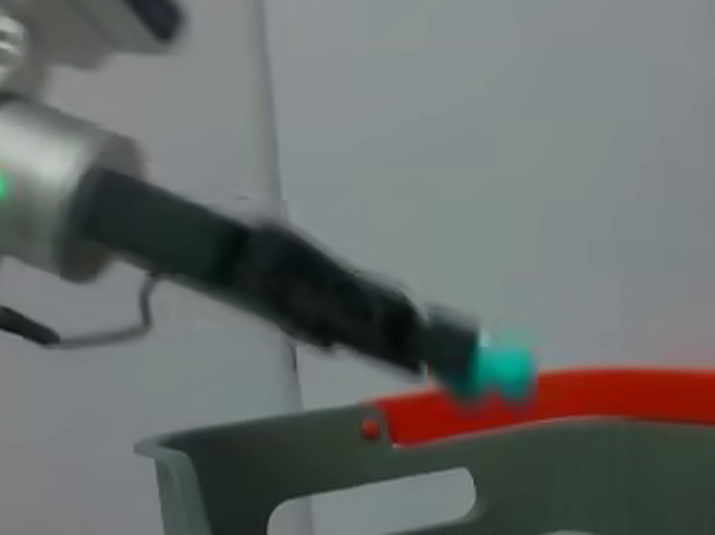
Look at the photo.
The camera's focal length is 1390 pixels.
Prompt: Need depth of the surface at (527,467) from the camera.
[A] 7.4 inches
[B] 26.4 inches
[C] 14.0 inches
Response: B

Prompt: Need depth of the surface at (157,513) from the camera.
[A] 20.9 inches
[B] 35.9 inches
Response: B

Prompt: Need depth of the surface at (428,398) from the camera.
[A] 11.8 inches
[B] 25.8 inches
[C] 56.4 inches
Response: B

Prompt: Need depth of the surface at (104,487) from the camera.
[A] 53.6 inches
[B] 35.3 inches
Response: B

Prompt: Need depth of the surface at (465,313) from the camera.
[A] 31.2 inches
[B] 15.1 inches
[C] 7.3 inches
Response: A

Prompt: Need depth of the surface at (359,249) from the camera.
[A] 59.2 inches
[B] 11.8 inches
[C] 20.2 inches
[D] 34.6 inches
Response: D

